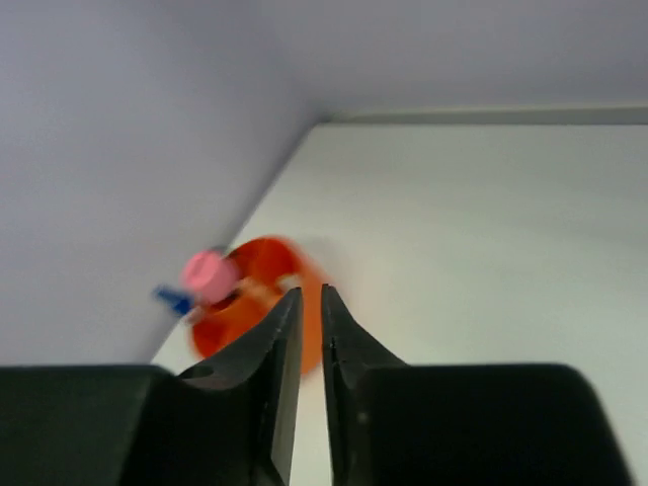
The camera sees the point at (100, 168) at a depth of 0.53 m.
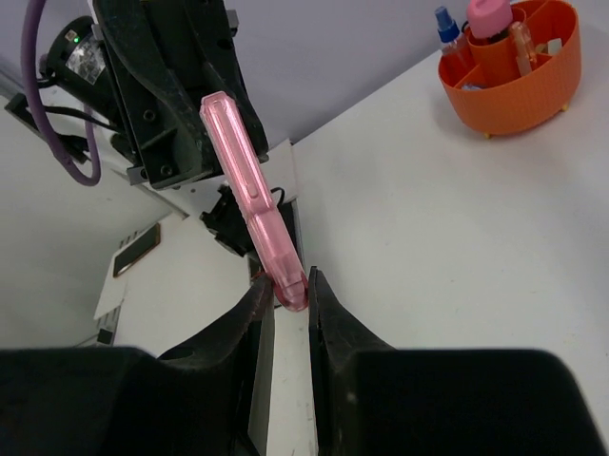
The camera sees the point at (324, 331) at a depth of 0.09 m.
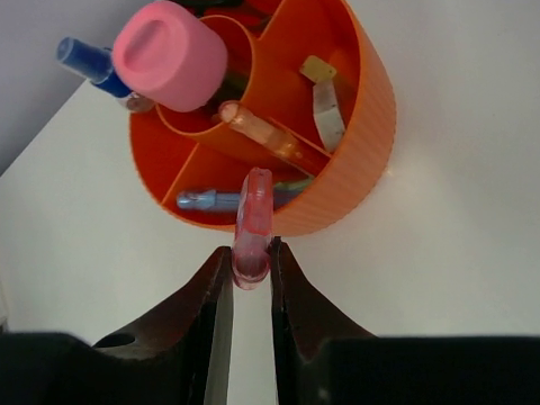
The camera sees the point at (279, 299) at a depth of 0.10 m.
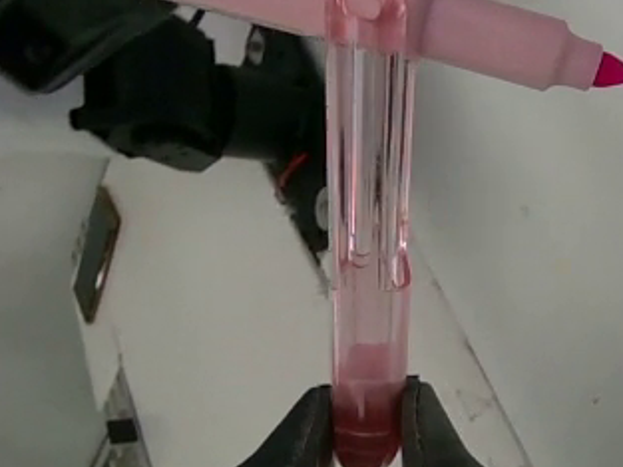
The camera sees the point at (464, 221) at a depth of 0.42 m.
